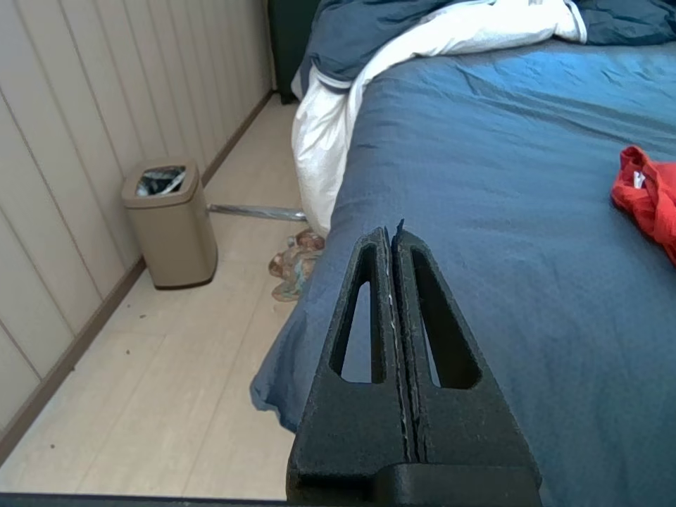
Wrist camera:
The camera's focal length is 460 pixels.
camera-to-pixel (482, 101) distance - 71.3 centimetres.
pixel (390, 323) camera range - 9.4 centimetres.
farther from viewpoint pixel (169, 31) vs pixel (275, 481) - Pixel (169, 31).
z offset pixel (217, 159) from pixel (56, 477) - 85.9 centimetres.
distance between pixel (169, 31) and pixel (482, 101) - 102.1 centimetres.
pixel (299, 75) distance from lens - 111.3 centimetres.
distance from pixel (299, 75) to pixel (56, 477) - 97.6 centimetres.
